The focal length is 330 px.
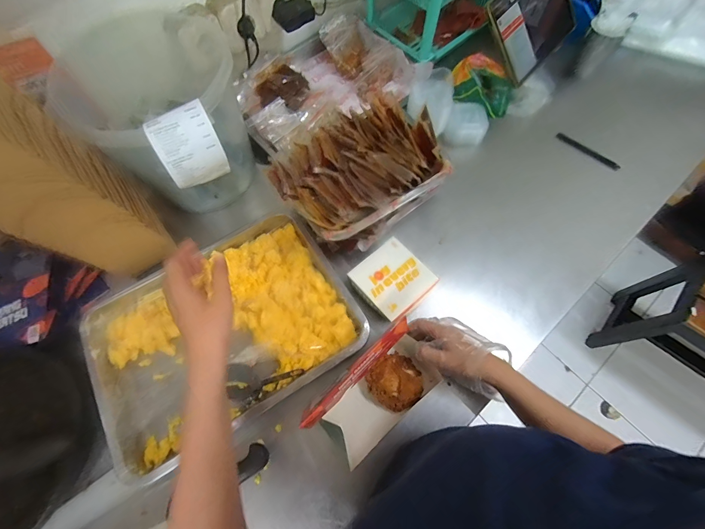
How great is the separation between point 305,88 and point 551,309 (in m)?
0.675

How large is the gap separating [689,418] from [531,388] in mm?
1409

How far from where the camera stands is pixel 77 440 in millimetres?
446

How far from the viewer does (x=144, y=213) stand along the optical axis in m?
0.513

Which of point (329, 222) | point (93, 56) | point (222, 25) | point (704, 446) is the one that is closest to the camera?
point (329, 222)

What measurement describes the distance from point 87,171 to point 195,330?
25.7 cm

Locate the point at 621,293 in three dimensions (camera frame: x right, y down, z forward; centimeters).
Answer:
(114.1, 12.5, 138.6)

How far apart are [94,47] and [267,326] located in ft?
1.724

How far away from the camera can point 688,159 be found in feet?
2.402

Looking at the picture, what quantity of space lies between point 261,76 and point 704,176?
2020 mm

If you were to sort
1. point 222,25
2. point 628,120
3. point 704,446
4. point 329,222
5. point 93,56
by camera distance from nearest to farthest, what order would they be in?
point 329,222
point 93,56
point 222,25
point 628,120
point 704,446

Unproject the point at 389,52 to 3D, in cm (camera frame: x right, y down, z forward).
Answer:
(8.0, -46.2, 71.0)

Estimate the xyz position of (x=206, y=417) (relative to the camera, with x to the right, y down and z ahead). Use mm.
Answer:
(-141, 147, 315)

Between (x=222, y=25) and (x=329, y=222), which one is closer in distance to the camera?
(x=329, y=222)

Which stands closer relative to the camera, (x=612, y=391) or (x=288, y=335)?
(x=288, y=335)

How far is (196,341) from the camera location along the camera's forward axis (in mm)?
331

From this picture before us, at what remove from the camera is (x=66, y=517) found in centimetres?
45.4

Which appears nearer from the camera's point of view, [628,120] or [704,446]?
[628,120]

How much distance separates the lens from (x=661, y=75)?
0.863 metres

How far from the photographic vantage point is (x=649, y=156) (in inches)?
30.42

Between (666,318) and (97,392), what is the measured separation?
4.811 feet

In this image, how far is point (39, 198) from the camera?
389 millimetres

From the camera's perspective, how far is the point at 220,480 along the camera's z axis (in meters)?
0.309
